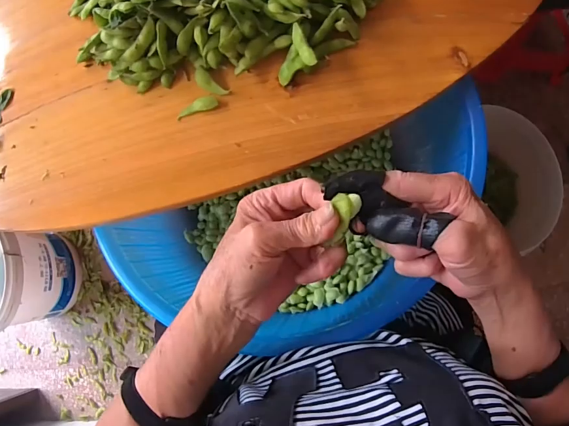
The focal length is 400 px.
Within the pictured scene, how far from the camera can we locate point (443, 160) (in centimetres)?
38.1

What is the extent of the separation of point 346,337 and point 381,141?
10.16 inches

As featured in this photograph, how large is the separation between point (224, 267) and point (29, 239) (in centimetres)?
81.0

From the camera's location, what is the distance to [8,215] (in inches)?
12.95

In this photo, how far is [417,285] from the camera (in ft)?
1.037

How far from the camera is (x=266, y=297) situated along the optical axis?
0.922 ft

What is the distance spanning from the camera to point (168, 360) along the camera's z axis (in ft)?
0.926

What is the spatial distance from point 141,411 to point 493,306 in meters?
0.289

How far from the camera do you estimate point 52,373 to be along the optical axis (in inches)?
39.75

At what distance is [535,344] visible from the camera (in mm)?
257

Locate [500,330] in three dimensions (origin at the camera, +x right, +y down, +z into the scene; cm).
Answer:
(16.9, 8.8, 27.0)

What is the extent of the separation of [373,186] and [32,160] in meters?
0.314

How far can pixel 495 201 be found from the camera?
2.918 ft

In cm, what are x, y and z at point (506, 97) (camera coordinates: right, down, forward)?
(65.6, -36.1, 103.3)

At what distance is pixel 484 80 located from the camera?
103.8cm

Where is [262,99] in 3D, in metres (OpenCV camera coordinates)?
(-0.018, -0.094, 0.322)

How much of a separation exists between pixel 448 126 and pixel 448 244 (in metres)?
0.182
